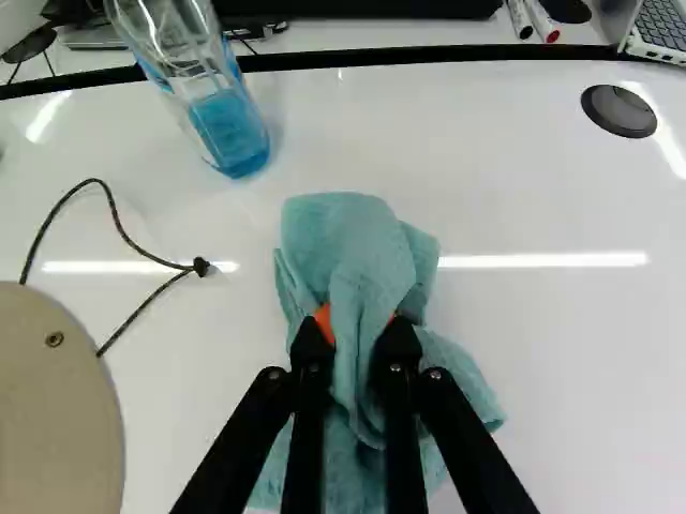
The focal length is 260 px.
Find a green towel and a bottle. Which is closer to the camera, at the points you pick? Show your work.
Green towel: at (368, 261), depth ≈ 13.7 cm
Bottle: at (179, 47), depth ≈ 16.4 cm
Comparison: 13.7 < 16.4
Closer to the camera: green towel
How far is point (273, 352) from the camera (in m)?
0.202
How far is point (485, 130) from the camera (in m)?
0.285
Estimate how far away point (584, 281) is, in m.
0.219
